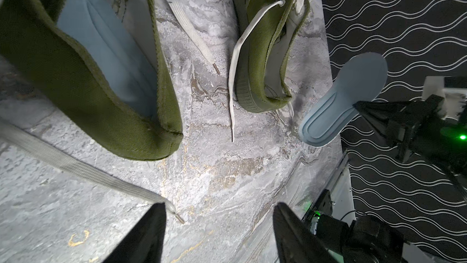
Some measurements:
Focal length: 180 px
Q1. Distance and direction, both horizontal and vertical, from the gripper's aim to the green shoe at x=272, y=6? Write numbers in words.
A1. Right by sixty-four millimetres; up by ninety-six millimetres.

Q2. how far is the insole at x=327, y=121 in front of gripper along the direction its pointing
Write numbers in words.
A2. Two hundred twenty-six millimetres.

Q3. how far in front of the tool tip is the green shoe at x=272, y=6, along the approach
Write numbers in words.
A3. One hundred ninety-five millimetres.

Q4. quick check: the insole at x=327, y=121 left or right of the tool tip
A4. Right.

